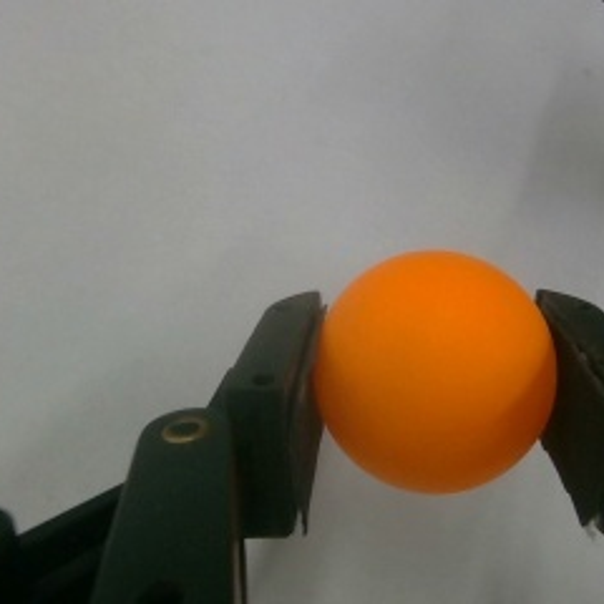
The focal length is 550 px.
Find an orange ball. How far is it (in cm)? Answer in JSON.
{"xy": [436, 358], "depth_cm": 6.6}
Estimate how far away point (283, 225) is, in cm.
17.6
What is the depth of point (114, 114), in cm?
18.1
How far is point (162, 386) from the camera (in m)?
0.139
